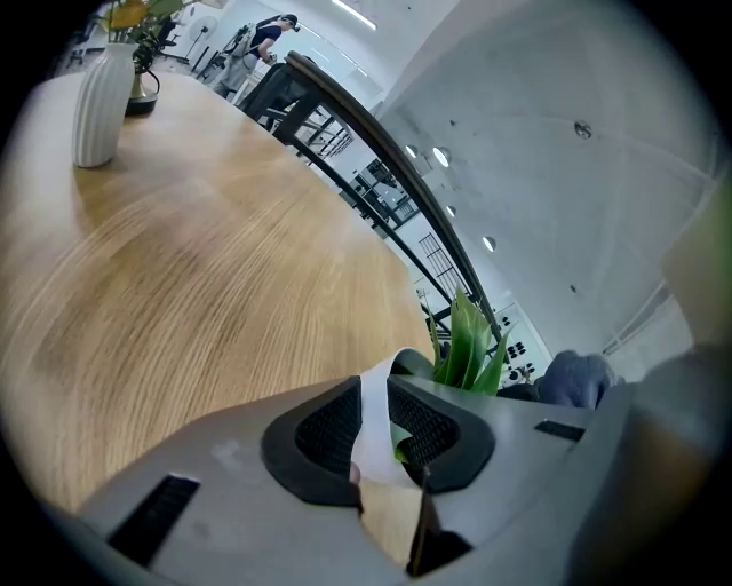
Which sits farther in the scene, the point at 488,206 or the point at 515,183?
the point at 488,206

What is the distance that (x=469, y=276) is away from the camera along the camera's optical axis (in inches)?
37.22

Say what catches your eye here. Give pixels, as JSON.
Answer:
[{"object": "white pot", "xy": [373, 414]}]

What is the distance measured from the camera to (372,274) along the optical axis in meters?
0.407

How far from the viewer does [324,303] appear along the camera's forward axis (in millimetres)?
230

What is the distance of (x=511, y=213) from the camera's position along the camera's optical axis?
3.393m

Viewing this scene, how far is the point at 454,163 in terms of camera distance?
419.1cm

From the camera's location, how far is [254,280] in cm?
16.3

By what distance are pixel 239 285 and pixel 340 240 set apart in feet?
0.833

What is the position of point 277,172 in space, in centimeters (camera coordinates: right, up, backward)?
(-19.7, 26.0, -30.7)

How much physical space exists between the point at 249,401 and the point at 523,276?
609.0 cm

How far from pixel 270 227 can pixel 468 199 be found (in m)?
6.484

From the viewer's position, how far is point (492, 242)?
4382mm

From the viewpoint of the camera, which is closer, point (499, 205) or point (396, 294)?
point (396, 294)

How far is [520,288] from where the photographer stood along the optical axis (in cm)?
438.1

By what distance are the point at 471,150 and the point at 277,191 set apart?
521.7 cm

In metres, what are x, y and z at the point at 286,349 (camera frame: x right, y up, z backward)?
(-0.079, -0.056, -0.154)

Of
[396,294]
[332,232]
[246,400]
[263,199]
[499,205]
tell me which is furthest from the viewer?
[499,205]
